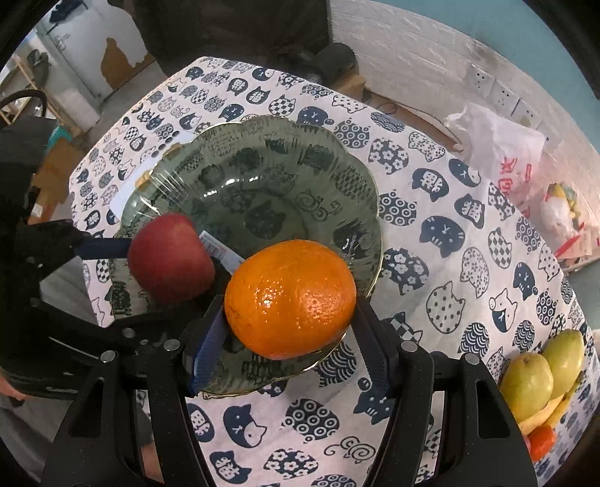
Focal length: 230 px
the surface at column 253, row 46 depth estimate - 0.493 metres
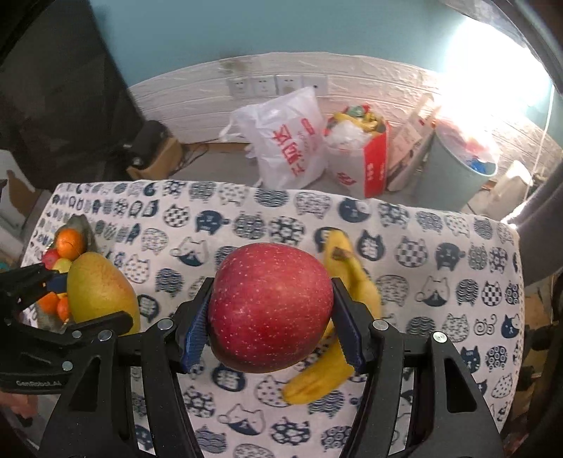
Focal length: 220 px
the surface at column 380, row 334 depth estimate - 0.066 metres
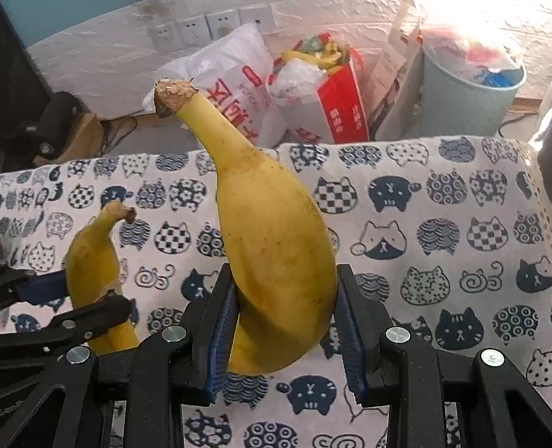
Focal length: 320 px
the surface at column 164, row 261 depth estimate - 0.313 metres
